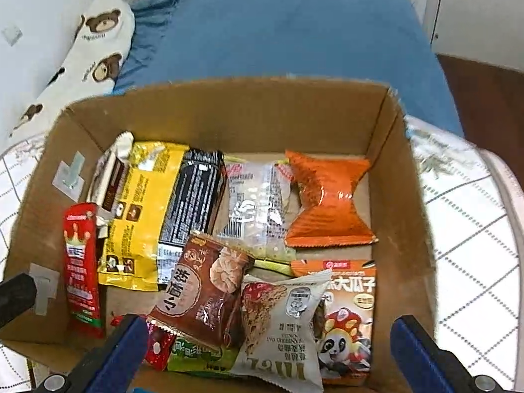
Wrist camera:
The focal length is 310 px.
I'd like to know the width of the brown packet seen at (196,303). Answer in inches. 2.7 inches.
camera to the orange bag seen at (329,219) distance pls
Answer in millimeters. 282 millimeters.
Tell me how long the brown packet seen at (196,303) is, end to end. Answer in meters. 0.096 meters.
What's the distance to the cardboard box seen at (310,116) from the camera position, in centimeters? 29.9 centimeters.
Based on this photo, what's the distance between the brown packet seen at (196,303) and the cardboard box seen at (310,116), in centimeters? 21.0 centimeters.
